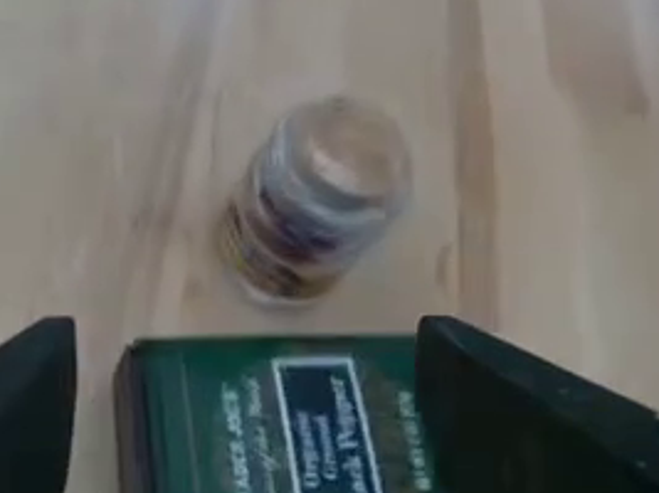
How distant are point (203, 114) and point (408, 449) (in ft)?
0.414

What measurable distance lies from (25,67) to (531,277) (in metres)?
0.179

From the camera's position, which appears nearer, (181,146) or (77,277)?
(77,277)

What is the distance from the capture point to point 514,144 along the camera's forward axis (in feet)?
1.012

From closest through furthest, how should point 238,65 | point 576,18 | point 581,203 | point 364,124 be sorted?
point 364,124 < point 238,65 < point 581,203 < point 576,18

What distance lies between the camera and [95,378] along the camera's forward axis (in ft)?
0.678

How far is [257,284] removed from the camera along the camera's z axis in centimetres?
22.8

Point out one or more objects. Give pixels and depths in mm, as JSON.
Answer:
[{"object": "flat green tin", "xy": [290, 459], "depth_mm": 184}, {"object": "small jar", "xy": [314, 203], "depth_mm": 201}]

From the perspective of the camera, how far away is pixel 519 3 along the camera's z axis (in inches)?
13.75

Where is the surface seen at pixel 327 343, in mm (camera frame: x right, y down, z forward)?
(-2, 24, 202)

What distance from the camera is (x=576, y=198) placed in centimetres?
30.7

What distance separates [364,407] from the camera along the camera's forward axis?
197 millimetres

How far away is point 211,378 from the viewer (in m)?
0.186

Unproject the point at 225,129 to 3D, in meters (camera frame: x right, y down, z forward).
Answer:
(-0.035, -0.039, 0.261)

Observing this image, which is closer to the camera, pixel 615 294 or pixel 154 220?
pixel 154 220

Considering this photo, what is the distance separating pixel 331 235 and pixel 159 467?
0.072 meters

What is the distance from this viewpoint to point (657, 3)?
0.385 metres
